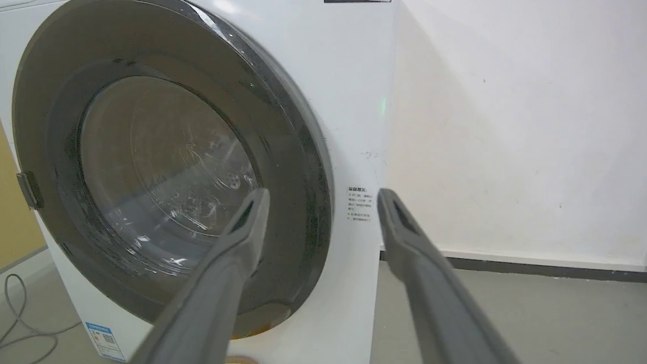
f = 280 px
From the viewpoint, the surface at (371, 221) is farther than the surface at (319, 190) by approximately 4.8 centimeters.
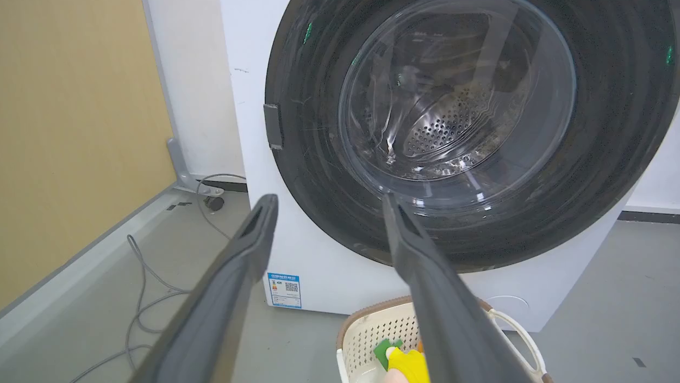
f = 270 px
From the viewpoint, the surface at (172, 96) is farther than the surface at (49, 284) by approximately 30.7 centimeters.
